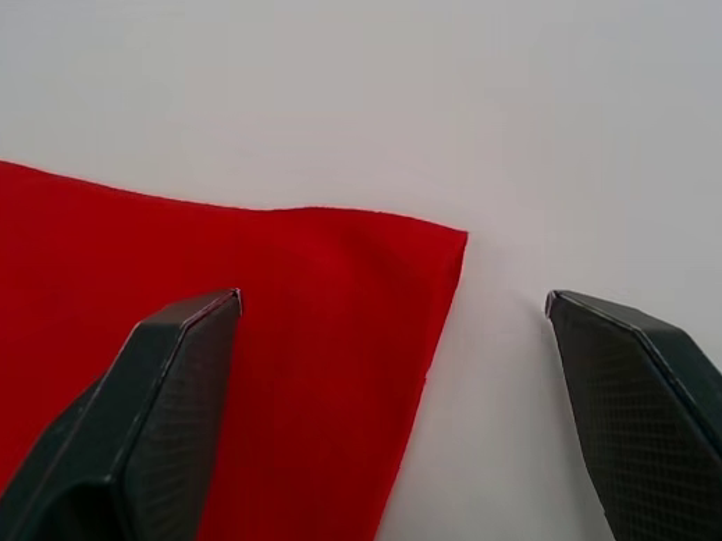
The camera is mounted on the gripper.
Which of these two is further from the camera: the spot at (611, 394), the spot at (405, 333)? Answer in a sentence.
Looking at the spot at (611, 394) and the spot at (405, 333), the one further back is the spot at (405, 333).
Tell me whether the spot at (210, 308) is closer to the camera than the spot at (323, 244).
Yes
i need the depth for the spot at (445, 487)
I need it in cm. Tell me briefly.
The depth of the spot at (445, 487) is 9.0 cm.
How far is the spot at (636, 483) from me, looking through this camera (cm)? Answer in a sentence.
The image puts the spot at (636, 483) at a depth of 6.9 cm.
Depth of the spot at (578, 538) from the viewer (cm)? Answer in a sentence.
The range from the camera to the spot at (578, 538) is 8.4 cm.
